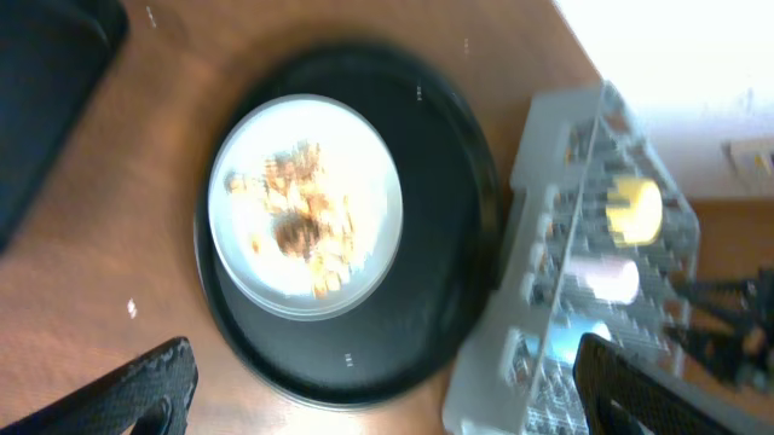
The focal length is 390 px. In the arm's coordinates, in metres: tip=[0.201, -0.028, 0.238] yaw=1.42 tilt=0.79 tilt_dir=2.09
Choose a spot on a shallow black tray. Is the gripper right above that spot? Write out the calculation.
Shallow black tray: pixel (347, 360)
Going straight down, the gripper lands at: (178, 260)
Gap right in the image ≈ 0.152 m
Gap up in the image ≈ -0.108 m
Image right, in the arm's axes = (cos(yaw), sin(yaw)) = (cos(1.42), sin(1.42)) = (0.150, 0.989)
Image up, in the arm's axes = (-sin(yaw), cos(yaw)) = (-0.989, 0.150)
Move = gap right × image right + gap up × image up = 0.152 × (0.150, 0.989) + (-0.108) × (-0.989, 0.150) = (0.130, 0.134) m
New position = tip + move = (0.201, -0.028) + (0.130, 0.134) = (0.331, 0.106) m
Distance to move = √(0.130² + 0.134²) = 0.187 m
Lined up (within 0.02 m)? 0.187 ≥ 0.02, so no
